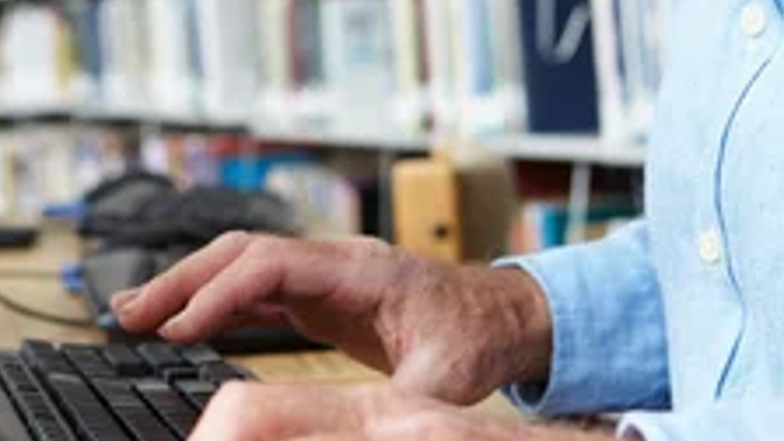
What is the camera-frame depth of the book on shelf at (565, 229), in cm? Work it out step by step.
Opposite edges: (511, 235), (633, 202)
Actual size parallel to the image plane ≈ 17.2 cm
Size in the image = √((633 − 511)² + (235 − 202)²) = 126 px
Focal length ≈ 2430 px
Depth = focal length × actual size / size in the image = 2430 × 17.2 / 126 = 331.7 cm
